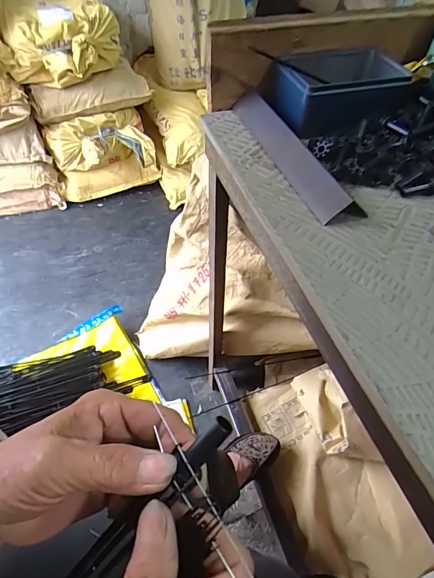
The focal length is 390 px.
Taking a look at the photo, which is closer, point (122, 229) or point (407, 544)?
point (407, 544)

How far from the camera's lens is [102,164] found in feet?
5.243

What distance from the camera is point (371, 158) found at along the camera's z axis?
415 millimetres

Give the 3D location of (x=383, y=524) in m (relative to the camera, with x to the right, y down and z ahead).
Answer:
(0.351, 0.496, 0.814)

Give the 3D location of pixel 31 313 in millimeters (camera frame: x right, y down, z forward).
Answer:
(-624, 84, 1301)

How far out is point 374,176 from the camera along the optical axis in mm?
409

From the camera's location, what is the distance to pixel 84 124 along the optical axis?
148.2cm

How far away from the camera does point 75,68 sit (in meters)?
1.244

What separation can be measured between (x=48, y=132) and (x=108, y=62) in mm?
342

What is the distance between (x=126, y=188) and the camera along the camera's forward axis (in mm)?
1674

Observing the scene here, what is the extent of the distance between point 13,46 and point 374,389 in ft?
4.999

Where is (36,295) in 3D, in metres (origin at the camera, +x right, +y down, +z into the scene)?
(-0.631, 0.022, 1.351)

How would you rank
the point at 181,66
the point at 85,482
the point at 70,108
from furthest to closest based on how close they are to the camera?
the point at 181,66 → the point at 70,108 → the point at 85,482

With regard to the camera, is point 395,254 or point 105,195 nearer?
point 395,254

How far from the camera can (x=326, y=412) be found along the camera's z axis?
0.889 meters

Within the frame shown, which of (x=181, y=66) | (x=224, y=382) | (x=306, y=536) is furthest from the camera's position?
(x=181, y=66)

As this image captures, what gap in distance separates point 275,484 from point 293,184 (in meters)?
0.708

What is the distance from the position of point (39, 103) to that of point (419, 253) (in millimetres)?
1488

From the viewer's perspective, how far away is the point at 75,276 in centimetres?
140.8

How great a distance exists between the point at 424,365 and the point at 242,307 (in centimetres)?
58.0

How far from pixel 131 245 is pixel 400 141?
1.204 meters

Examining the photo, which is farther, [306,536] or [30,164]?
[30,164]

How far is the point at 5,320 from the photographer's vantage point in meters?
1.275
